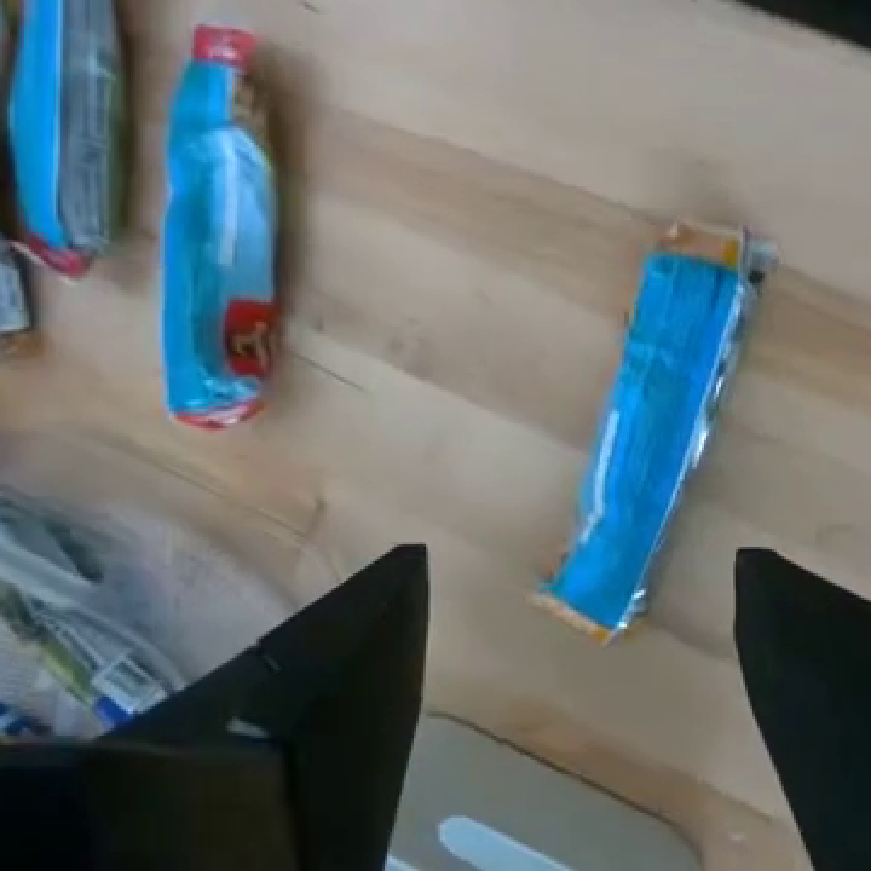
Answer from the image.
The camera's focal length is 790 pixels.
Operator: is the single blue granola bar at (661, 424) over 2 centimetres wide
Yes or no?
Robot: yes
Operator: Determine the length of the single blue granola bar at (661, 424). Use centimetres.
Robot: 13 centimetres
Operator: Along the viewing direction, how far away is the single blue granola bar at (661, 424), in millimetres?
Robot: 233 millimetres
